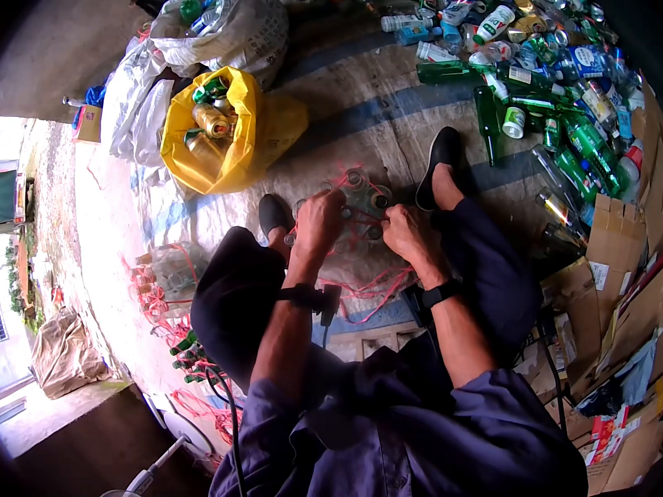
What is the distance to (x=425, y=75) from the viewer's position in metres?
0.630

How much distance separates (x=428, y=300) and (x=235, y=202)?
2.350ft

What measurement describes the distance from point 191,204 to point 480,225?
3.091ft

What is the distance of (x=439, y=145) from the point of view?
0.614m

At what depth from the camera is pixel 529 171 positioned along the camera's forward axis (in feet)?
1.978

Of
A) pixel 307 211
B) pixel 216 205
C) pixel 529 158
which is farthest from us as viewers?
pixel 216 205

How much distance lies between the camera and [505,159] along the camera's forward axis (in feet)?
2.076

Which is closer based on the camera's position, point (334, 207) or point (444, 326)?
point (444, 326)

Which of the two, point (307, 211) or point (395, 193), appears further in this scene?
point (395, 193)

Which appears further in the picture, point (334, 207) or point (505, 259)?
point (334, 207)

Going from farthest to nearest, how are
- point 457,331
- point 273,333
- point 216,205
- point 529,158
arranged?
point 216,205
point 529,158
point 273,333
point 457,331

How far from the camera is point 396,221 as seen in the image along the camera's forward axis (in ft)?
1.329

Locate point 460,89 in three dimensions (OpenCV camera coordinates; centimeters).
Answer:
(40.5, -50.9, 61.9)

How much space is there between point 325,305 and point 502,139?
0.710 m

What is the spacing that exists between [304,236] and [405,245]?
16.5 centimetres

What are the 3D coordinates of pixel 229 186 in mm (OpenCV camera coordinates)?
(-262, -158, 603)

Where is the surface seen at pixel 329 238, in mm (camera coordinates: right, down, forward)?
(-4, -16, 426)

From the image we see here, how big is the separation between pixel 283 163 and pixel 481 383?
77.6 cm

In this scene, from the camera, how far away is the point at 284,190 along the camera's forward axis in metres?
0.782

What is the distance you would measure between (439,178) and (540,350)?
590mm

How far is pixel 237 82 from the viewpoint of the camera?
0.547 metres

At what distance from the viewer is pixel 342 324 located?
0.804 meters

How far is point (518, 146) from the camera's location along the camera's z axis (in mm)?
604
